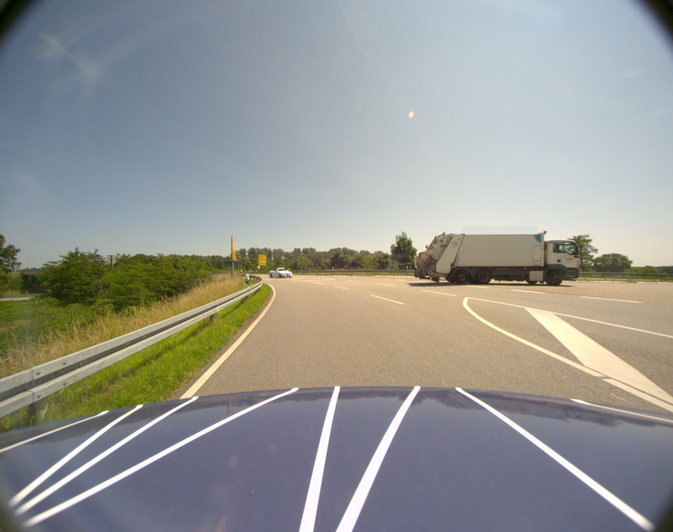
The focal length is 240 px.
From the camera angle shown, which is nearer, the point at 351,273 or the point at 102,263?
the point at 351,273

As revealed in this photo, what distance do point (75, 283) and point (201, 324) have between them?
5664 cm

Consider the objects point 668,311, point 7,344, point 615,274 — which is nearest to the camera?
point 7,344

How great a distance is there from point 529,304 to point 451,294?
12.0 feet

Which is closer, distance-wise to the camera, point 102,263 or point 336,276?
point 336,276

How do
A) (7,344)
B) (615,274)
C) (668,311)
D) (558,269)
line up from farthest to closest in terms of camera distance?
(615,274) → (558,269) → (668,311) → (7,344)

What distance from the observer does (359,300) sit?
36.1 ft

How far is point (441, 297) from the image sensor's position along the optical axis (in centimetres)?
1106

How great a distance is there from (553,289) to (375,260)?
35064 millimetres

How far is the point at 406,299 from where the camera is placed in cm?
1093

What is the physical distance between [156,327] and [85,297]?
51537mm

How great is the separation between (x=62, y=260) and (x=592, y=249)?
97540 millimetres

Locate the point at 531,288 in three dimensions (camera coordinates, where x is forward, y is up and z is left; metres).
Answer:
(13.93, -1.17, -11.39)

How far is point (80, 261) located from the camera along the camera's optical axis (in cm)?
4269

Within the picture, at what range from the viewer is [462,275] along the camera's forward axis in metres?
16.2

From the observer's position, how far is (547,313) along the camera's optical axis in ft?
23.0

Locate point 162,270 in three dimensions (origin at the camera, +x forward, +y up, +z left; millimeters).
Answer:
(18388, -143, 13652)

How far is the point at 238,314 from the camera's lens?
7.65 meters

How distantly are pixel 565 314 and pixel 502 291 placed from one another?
590cm

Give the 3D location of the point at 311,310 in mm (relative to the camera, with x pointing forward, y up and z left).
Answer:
(8994, -1603, 999)

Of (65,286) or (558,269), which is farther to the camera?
(65,286)

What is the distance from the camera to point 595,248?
33695mm

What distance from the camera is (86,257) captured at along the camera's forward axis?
42.7m
